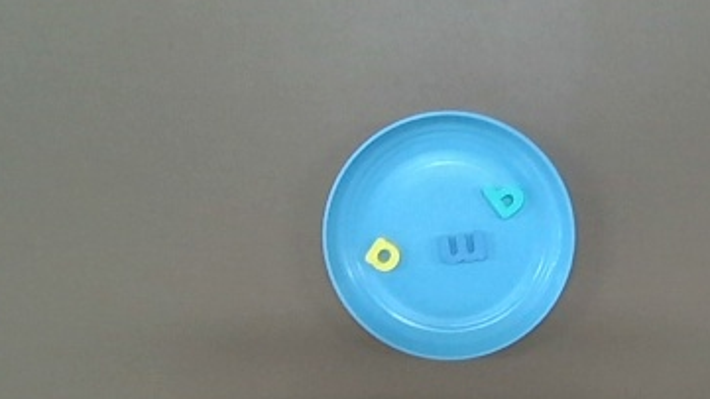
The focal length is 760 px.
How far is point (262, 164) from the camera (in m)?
0.620
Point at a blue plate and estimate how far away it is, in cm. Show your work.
Pixel: (449, 215)
Edge pixels: (323, 235), (573, 235)
Size in the image = 573 - 323 = 250 px
True size ≈ 19.7 cm
Depth = focal length * true size / size in the image = 760 * 19.7 / 250 = 59.9 cm
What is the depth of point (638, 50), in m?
0.605
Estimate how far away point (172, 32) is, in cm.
60.5
